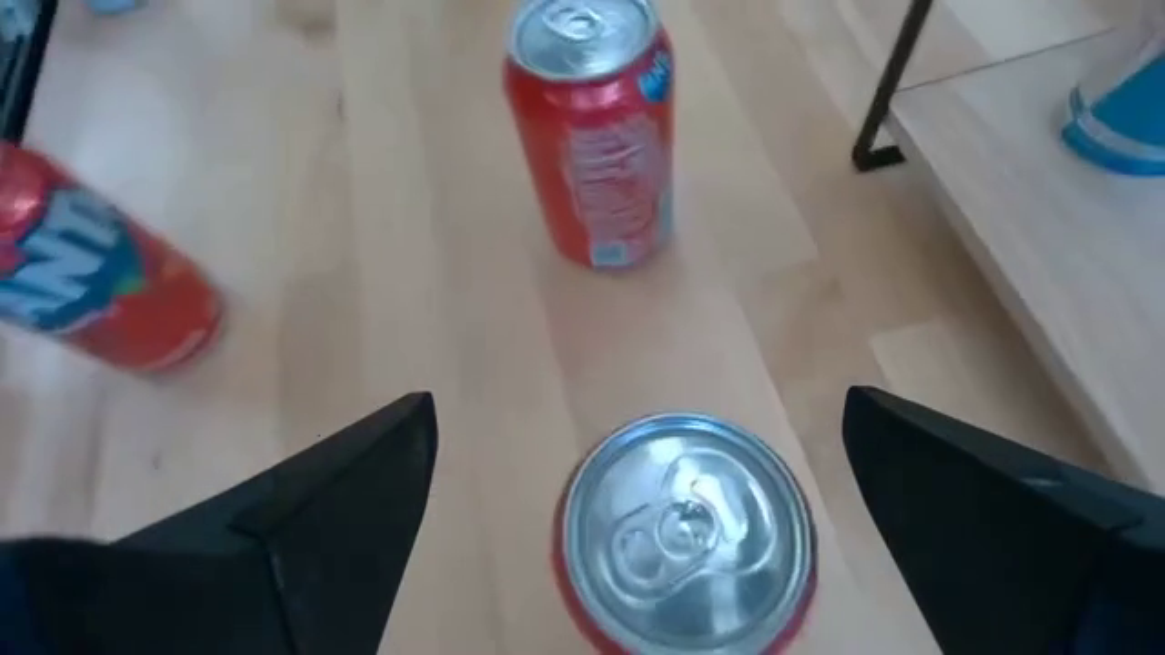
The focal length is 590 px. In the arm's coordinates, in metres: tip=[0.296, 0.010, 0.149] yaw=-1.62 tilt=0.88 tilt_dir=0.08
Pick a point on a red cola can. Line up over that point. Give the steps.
Red cola can: pixel (683, 528)
Spot straight below the gripper: (648, 472)
Error right in the image ≈ 0.008 m
Error up in the image ≈ -0.013 m
Image right, in the arm's axes = (cos(yaw), sin(yaw)) = (cos(-1.62), sin(-1.62)) = (-0.049, -0.999)
Image up, in the arm's axes = (-sin(yaw), cos(yaw)) = (0.999, -0.049)
Move = error right × image right + error up × image up = 0.008 × (-0.049, -0.999) + (-0.013) × (0.999, -0.049) = (-0.013, -0.007) m
Target = tip + move = (0.296, 0.010) + (-0.013, -0.007) = (0.283, 0.003) m
Length of the move = √((-0.013)² + (-0.007)²) = 0.015 m
Lined up already (within 0.02 m)? 0.015 < 0.02, so yes
